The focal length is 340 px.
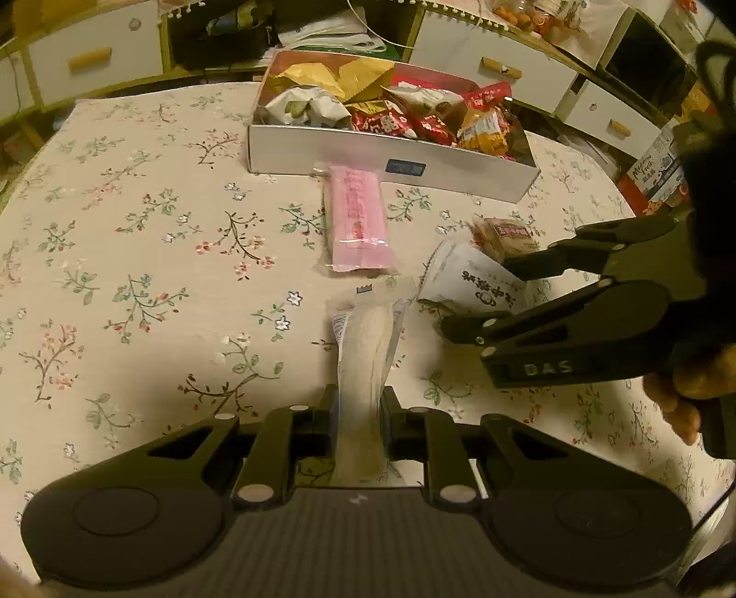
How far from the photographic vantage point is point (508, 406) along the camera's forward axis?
19.4cm

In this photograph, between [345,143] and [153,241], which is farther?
[345,143]

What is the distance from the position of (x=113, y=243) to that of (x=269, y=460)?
0.689 feet

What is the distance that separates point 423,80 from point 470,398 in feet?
1.23

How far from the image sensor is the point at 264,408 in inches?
6.80

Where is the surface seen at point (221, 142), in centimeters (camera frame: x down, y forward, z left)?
(-15.2, 25.9, 12.0)

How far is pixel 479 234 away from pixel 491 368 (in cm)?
15.3

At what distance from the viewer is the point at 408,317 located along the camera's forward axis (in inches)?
8.39

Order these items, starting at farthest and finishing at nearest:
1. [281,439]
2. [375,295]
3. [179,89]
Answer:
[179,89] > [375,295] > [281,439]

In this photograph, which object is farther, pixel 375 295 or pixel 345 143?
pixel 345 143

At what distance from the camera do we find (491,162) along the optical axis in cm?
25.1

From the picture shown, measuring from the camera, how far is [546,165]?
359 mm

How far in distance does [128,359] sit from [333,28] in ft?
2.52

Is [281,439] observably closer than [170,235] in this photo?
Yes

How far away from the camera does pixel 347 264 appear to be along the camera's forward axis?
20.8 centimetres

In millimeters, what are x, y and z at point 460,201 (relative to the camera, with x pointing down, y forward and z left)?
(-98, 277, -89)

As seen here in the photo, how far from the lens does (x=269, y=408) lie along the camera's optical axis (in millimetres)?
173

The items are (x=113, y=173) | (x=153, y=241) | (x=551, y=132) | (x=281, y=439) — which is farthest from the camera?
(x=551, y=132)

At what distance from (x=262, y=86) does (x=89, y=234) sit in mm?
189

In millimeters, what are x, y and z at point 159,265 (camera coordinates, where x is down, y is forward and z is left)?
(-32, 193, 127)

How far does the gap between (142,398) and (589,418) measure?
0.958ft

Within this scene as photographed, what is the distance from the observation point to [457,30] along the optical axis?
542 mm

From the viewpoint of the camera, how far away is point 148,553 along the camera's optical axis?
0.124 ft
